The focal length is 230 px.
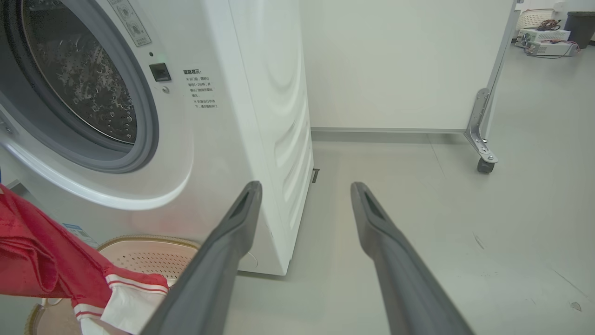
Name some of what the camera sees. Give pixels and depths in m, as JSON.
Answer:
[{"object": "castor", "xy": [485, 164], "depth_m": 0.710}]

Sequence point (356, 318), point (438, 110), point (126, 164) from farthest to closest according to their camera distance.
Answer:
1. point (438, 110)
2. point (356, 318)
3. point (126, 164)

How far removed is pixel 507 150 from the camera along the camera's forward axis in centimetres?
81.1

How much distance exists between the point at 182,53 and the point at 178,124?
10.1 centimetres

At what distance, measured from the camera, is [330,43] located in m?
0.735

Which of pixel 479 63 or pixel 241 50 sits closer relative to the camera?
pixel 241 50

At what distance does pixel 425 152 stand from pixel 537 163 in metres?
0.358

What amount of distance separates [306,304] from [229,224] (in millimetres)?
464

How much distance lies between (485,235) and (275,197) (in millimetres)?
541

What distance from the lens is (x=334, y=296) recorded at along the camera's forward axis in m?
0.484

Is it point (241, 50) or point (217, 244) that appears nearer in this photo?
point (217, 244)

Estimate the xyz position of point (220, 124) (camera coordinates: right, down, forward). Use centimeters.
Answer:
(-9.2, -7.4, 28.1)

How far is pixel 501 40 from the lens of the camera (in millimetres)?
631

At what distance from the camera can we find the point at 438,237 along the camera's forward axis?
564mm

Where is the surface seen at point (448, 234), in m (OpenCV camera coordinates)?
(0.392, 0.127, 0.569)

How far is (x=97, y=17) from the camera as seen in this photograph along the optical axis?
248mm

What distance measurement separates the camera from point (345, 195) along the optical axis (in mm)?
728

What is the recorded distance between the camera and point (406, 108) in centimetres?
81.1
